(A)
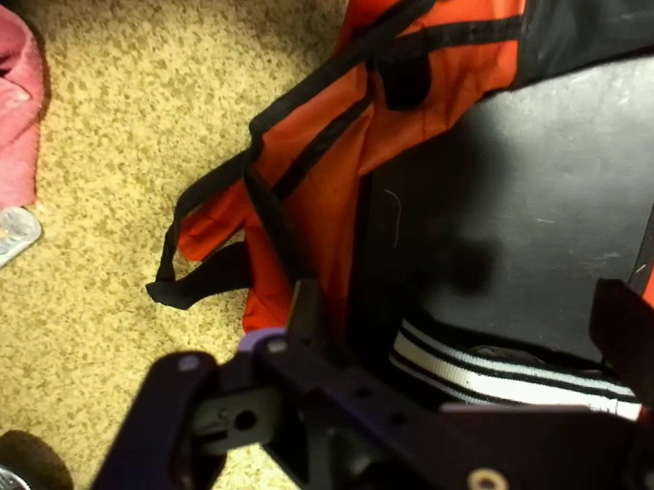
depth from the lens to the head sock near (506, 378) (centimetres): 32.0
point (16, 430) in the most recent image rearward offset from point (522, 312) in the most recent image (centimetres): 14.6
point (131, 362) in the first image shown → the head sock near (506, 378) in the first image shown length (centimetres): 34.3
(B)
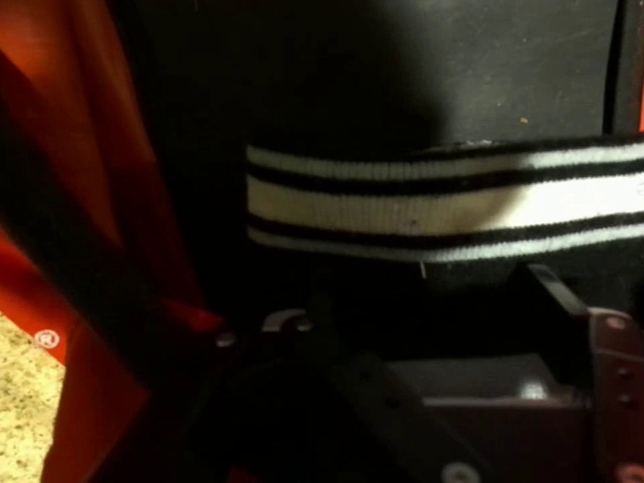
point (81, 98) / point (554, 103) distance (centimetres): 20.2
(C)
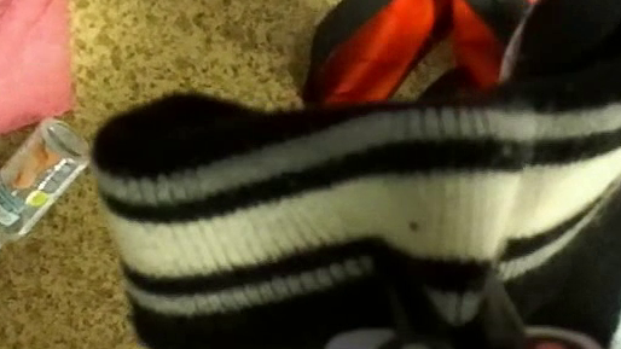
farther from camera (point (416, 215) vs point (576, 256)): point (576, 256)
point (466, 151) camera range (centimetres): 12.9
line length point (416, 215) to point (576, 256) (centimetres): 4.3
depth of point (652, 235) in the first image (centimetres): 34.5
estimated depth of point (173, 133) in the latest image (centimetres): 14.2
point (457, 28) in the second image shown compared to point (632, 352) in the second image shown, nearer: point (632, 352) in the second image shown
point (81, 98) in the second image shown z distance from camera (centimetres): 18.9
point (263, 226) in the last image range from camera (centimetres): 14.3
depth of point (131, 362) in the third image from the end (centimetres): 48.5
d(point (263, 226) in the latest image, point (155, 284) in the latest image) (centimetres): 2.4
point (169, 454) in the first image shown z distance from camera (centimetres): 8.4
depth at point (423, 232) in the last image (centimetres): 13.8
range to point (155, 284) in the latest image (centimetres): 15.3
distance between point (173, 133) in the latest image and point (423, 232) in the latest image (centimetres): 4.3
